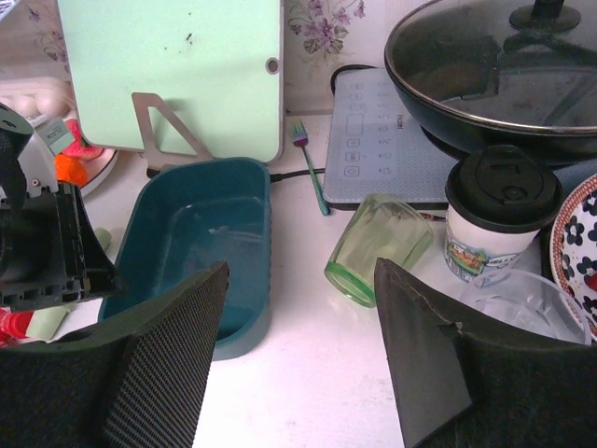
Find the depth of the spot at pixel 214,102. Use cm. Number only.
44.6
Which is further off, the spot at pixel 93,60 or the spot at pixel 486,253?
spot at pixel 93,60
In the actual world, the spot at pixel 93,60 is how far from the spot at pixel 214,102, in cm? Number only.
20.0
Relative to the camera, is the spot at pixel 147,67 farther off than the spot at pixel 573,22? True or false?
True.
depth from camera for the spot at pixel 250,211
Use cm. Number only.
47.9
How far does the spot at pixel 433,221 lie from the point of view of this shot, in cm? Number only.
42.4
